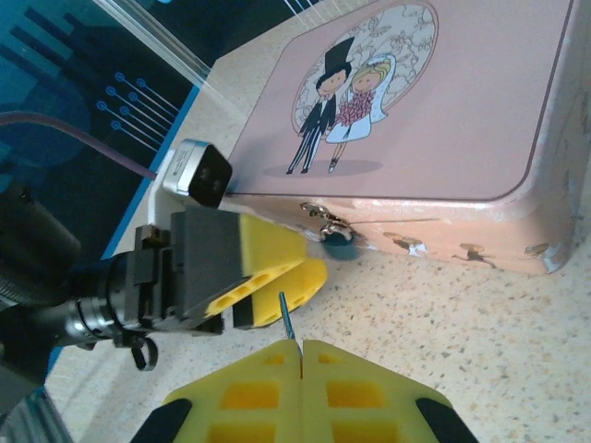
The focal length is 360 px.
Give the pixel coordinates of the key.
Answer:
[287,317]

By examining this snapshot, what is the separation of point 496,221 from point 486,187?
0.02m

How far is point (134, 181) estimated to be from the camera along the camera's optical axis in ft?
2.50

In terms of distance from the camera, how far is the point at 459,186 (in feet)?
0.51

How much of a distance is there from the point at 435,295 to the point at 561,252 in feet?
0.24

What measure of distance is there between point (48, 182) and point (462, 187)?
0.73 m

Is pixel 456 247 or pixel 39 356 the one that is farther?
pixel 39 356

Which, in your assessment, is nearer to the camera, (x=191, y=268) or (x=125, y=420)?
(x=191, y=268)

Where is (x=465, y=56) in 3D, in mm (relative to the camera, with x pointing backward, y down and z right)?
(-188, -89, 89)

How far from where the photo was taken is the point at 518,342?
7.45 inches

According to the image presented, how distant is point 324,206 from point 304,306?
110mm

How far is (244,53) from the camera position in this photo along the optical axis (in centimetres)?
68.9

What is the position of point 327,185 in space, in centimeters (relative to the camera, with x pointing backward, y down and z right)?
(-21.5, -2.3, 1.8)

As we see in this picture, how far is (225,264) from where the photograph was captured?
0.18 metres

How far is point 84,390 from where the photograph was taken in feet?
1.60

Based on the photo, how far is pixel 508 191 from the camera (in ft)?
0.46

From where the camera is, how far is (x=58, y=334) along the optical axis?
0.764ft

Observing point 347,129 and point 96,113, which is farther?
point 96,113
